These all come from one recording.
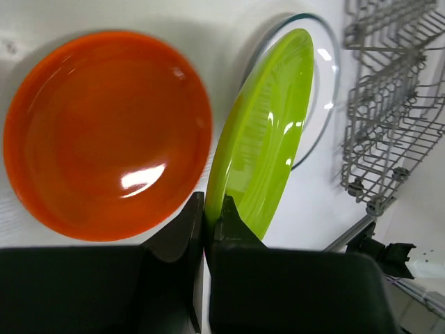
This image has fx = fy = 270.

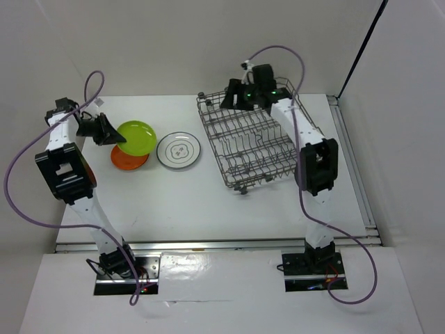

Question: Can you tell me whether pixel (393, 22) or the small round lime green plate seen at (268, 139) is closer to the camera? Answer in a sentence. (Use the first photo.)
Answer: Pretty sure it's the small round lime green plate seen at (268, 139).

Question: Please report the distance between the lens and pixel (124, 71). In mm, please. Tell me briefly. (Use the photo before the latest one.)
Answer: About 193 mm.

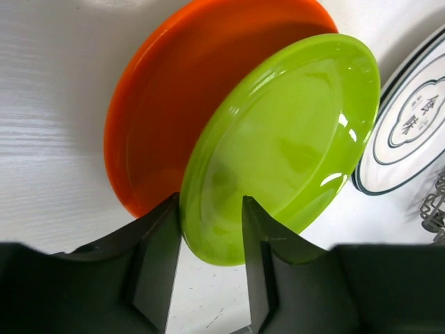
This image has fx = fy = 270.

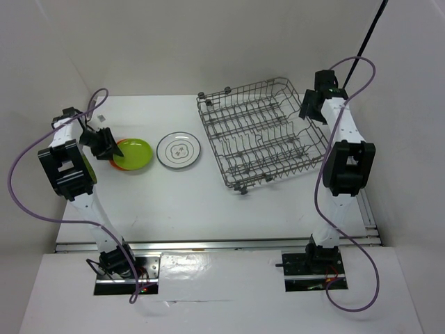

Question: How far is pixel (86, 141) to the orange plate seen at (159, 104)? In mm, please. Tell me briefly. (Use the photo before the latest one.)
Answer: Looks like 43 mm.

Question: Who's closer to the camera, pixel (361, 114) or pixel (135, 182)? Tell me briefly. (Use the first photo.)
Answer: Closer: pixel (135, 182)

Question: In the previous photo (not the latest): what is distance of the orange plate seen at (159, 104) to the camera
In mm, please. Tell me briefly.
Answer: Roughly 133 mm from the viewpoint.

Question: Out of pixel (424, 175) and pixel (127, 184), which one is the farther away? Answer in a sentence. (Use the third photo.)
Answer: Pixel (424, 175), it's more distant.

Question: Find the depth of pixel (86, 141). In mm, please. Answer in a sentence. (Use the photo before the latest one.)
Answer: The depth is 140 mm.

